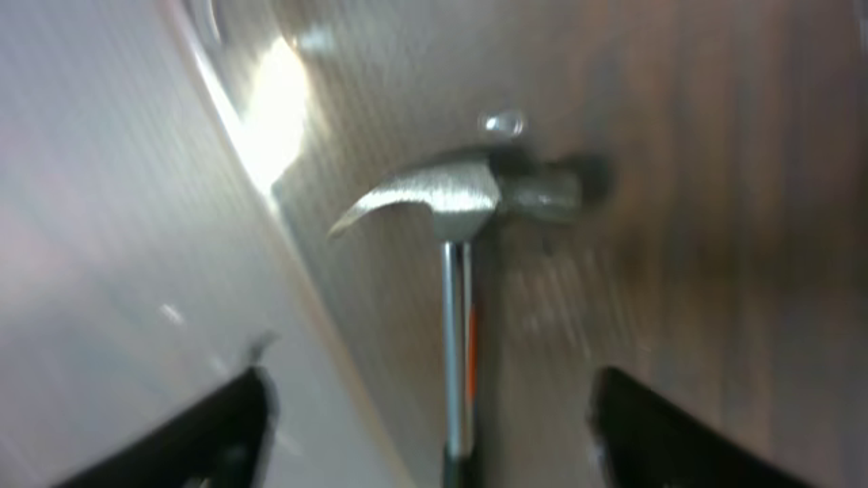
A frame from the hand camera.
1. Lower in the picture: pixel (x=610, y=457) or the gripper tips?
Pixel (x=610, y=457) is lower in the picture.
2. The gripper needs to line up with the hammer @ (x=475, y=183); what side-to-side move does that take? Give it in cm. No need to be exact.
My estimate is 1 cm to the right.
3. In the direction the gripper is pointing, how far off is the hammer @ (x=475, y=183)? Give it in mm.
37 mm from the fingertips.
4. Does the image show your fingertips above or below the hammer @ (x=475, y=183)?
In the image, the fingertips are below the hammer @ (x=475, y=183).
